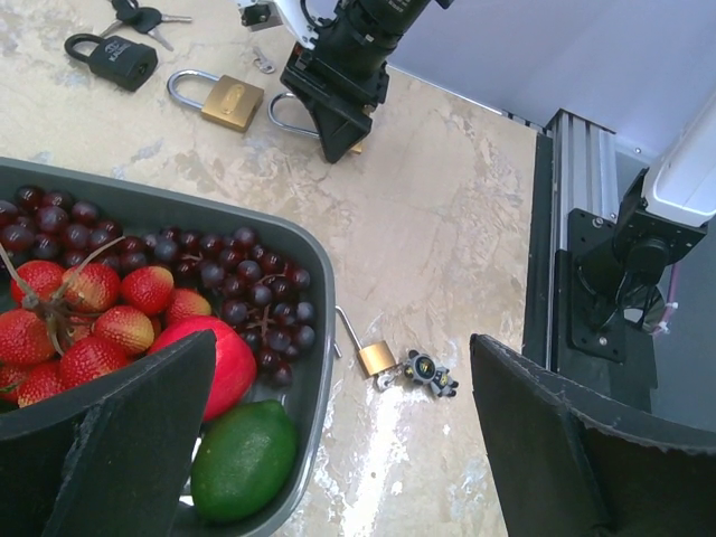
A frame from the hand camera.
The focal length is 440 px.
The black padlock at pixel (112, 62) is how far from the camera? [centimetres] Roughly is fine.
46cm, roughly.
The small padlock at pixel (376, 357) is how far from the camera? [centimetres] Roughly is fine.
40cm, roughly.
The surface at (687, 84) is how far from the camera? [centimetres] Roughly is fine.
60cm, roughly.
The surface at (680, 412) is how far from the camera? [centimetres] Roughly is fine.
47cm, roughly.
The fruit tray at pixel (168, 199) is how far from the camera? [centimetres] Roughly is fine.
36cm, roughly.
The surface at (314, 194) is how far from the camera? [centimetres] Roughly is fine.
48cm, roughly.
